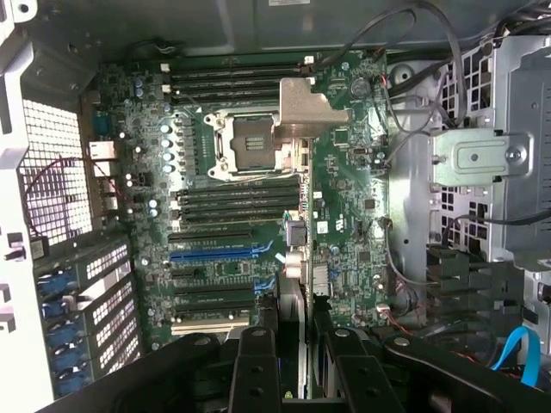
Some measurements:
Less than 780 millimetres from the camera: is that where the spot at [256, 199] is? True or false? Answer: true
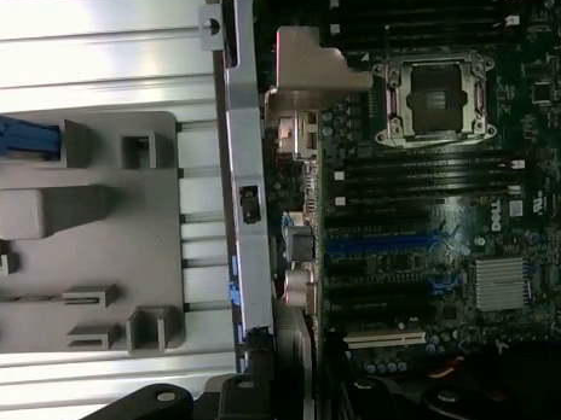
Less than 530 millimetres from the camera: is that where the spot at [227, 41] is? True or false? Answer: true
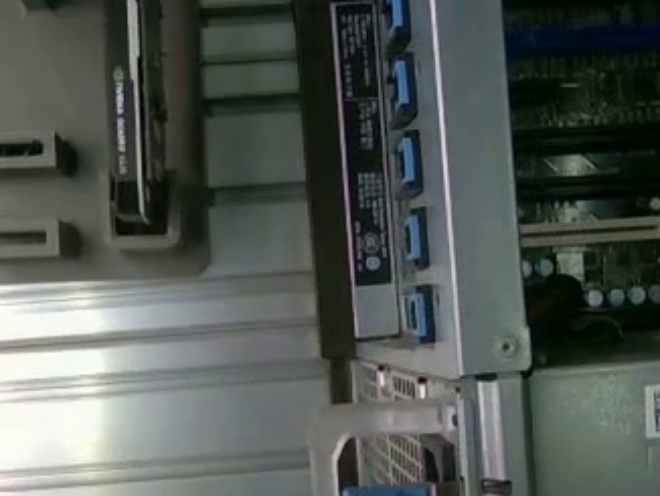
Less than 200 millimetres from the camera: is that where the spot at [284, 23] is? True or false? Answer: false
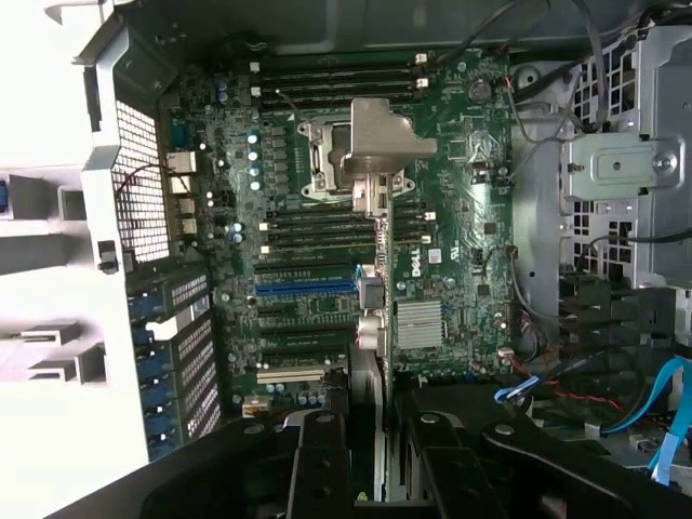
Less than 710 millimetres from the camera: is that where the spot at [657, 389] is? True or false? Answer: true
